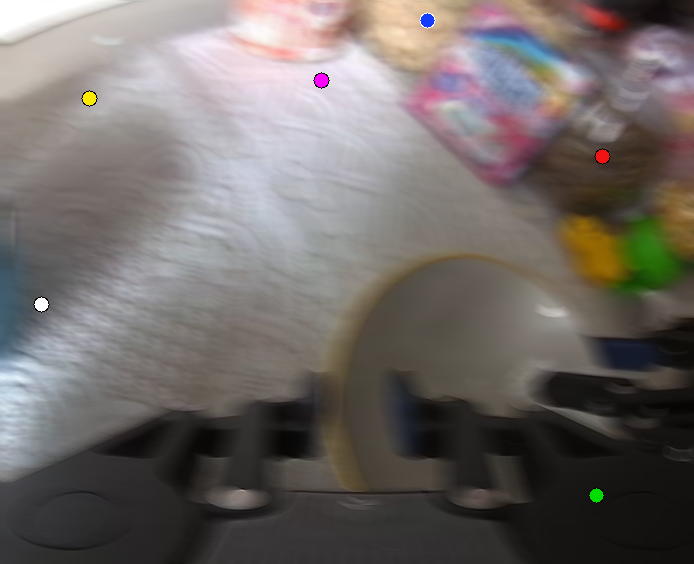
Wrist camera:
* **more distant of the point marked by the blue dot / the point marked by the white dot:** The point marked by the blue dot
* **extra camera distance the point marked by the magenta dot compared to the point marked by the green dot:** 12.0 in
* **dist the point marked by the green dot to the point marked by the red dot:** 12.7 in
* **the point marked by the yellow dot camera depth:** 10.9 in
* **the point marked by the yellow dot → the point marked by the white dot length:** 7.7 in
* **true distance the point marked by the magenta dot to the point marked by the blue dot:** 4.7 in
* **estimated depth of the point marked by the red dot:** 11.2 in
